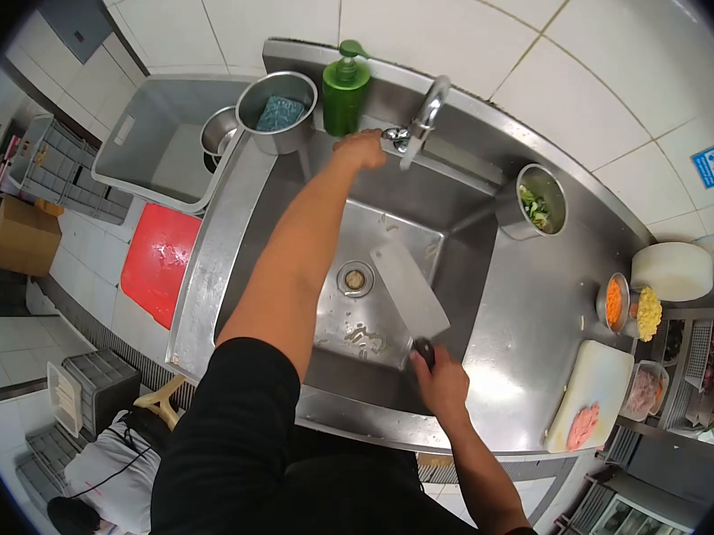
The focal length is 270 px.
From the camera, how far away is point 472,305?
0.557 meters

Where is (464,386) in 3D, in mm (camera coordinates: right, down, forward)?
(177, 198, 400)

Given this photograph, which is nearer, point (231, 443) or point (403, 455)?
point (231, 443)

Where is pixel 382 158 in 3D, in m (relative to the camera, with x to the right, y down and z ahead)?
(0.044, -0.193, 0.455)

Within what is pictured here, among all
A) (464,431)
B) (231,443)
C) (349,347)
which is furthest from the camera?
(349,347)

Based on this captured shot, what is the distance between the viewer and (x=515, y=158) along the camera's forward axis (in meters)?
0.506

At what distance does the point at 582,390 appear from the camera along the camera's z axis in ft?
1.657

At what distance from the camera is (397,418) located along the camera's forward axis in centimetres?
50.3

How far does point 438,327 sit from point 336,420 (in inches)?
10.90

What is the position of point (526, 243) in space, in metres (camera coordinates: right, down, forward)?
(0.399, -0.058, 0.557)

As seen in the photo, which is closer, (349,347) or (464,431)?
(464,431)

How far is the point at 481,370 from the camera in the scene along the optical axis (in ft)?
1.705

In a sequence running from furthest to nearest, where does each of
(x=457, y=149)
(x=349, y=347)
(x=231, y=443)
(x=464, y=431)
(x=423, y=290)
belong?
(x=349, y=347), (x=457, y=149), (x=423, y=290), (x=464, y=431), (x=231, y=443)

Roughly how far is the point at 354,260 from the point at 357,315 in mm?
180

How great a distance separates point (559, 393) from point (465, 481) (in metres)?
0.426

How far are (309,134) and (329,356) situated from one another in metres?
0.645

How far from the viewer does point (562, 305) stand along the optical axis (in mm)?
556

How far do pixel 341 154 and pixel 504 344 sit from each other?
0.509 meters

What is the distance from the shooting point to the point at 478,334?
0.525 m

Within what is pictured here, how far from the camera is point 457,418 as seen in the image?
1.169 feet

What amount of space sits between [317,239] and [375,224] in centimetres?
63.9

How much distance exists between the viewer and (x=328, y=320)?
86.3 centimetres
